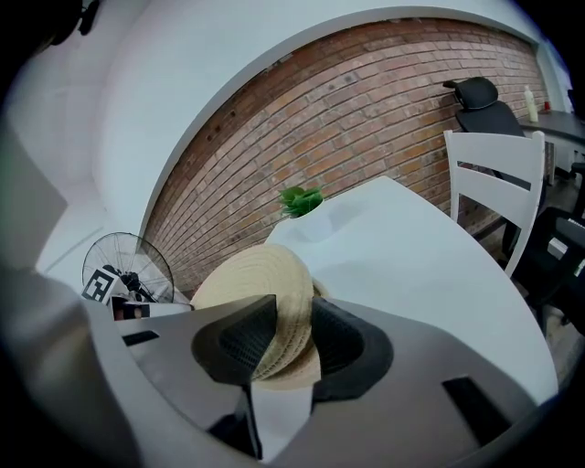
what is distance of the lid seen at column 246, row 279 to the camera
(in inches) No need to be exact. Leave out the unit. 6
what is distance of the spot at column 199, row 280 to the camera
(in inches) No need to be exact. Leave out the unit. 56
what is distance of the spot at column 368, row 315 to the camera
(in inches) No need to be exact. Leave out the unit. 3
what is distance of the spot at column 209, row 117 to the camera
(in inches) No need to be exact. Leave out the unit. 21
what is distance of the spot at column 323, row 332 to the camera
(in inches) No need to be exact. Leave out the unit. 3
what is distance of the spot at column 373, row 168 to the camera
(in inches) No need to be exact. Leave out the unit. 22
